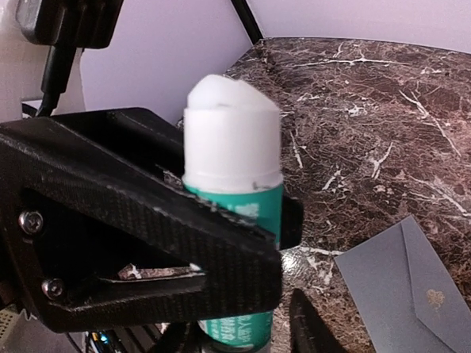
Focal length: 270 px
Which is in closer range of the fingertips, the glue stick or the slate-grey envelope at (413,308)?
Answer:
The closer one is the glue stick.
